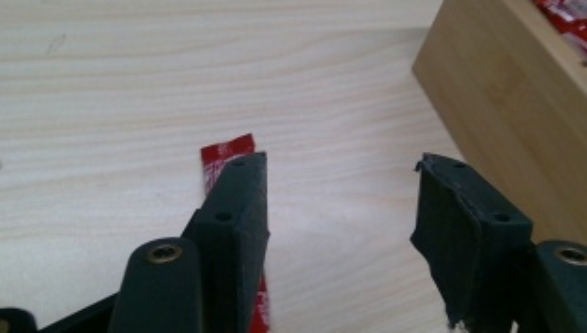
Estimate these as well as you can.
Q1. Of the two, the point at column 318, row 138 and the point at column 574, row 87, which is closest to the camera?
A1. It looks like the point at column 574, row 87 is nearer.

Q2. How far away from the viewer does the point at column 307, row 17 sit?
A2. Close to 27.0 centimetres.

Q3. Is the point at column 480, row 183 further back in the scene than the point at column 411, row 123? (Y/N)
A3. N.

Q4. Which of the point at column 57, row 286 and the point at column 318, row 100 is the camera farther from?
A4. The point at column 318, row 100 is the farther one.

